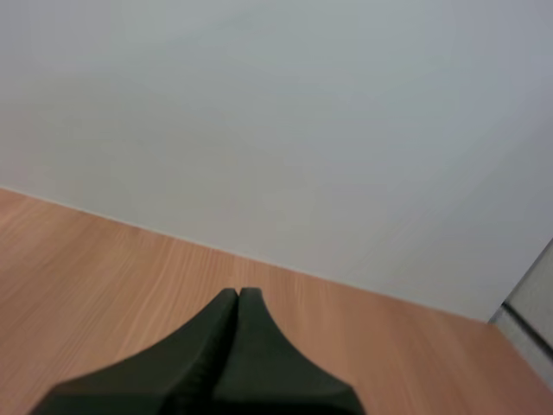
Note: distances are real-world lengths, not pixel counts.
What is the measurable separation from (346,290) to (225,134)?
0.265m

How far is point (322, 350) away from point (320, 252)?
0.140 metres

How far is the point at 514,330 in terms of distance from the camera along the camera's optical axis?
483 millimetres

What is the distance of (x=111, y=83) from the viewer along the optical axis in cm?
35.3

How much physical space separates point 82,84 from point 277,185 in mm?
239

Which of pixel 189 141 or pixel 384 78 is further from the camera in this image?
pixel 189 141

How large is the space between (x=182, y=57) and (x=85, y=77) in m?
0.106

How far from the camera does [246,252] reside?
1.486ft

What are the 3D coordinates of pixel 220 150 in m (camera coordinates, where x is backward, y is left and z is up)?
(-0.389, 0.067, 0.071)

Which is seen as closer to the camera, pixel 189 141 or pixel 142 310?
pixel 142 310

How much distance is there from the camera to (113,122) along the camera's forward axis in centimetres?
37.2

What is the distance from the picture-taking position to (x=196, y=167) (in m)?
0.398

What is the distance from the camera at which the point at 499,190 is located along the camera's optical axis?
1.366 feet

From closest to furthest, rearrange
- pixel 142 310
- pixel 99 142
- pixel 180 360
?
1. pixel 180 360
2. pixel 142 310
3. pixel 99 142

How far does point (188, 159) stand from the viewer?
1.289ft

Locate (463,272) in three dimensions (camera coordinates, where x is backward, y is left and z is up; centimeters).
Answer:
(-47.3, -26.3, -8.8)

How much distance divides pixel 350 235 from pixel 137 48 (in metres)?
0.327

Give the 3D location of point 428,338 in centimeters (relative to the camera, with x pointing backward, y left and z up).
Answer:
(-42.6, -19.1, -16.3)

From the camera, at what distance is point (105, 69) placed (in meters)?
0.346

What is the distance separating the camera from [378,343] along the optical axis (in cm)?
38.7

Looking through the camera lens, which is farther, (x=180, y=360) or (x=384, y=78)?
(x=384, y=78)

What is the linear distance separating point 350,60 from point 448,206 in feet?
0.728

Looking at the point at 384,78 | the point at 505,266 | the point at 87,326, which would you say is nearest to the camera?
the point at 87,326
